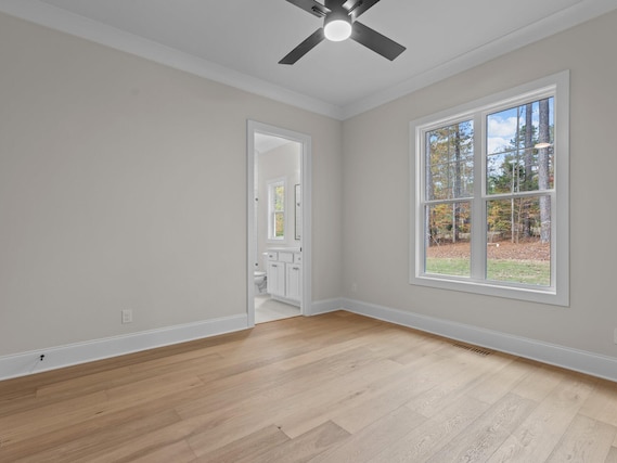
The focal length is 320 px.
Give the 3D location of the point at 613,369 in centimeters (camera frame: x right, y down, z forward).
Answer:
(229, 104, 240)

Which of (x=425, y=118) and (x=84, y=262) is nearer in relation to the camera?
(x=84, y=262)

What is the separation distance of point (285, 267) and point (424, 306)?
219 centimetres

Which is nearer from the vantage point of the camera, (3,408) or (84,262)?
(3,408)

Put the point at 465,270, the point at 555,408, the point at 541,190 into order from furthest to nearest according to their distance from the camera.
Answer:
the point at 465,270, the point at 541,190, the point at 555,408

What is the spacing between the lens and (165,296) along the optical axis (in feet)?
10.6

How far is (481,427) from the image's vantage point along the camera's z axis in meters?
1.84

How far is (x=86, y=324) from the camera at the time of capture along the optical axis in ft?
9.19

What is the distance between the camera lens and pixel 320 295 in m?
4.56

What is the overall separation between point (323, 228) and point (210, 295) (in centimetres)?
184

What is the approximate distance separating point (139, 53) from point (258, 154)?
392cm

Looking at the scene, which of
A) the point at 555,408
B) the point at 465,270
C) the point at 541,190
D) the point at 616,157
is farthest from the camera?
the point at 465,270

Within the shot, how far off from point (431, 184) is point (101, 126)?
11.2 ft

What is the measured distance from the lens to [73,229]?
274 centimetres

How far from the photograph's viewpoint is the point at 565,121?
2655 mm

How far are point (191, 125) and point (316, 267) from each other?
238 cm

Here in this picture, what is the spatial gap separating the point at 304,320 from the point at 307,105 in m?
2.86

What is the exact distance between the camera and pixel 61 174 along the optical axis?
106 inches

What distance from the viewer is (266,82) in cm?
387

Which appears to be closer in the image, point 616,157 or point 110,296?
point 616,157

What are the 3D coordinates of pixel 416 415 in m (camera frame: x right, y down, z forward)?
(0.66, 1.13, 1.96)

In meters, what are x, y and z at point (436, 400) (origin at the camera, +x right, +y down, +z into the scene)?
(0.85, 1.13, 2.14)

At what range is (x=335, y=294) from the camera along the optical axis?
475 cm
